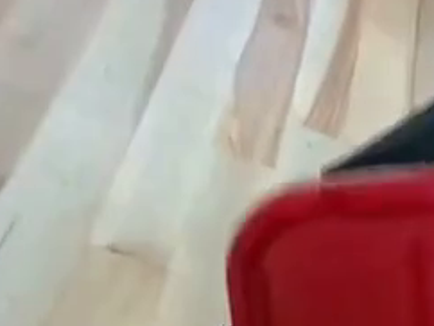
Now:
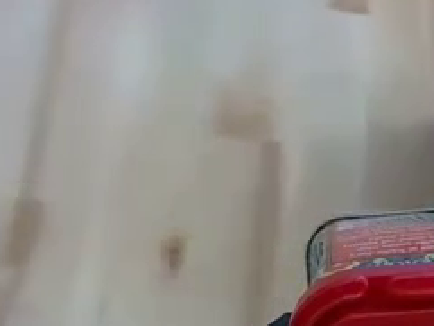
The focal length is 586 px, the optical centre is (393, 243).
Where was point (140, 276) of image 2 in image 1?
out of view
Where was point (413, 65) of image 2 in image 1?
out of view
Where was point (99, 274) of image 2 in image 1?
out of view
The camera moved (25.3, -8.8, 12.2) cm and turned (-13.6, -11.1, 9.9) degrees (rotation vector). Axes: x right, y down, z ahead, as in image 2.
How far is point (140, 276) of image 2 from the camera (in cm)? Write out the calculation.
Match in image 1: out of view, so can't triangulate
Depth by eye ≈ 27.4 cm
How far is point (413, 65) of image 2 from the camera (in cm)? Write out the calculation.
Match in image 1: out of view, so can't triangulate
Depth by eye ≈ 35.5 cm
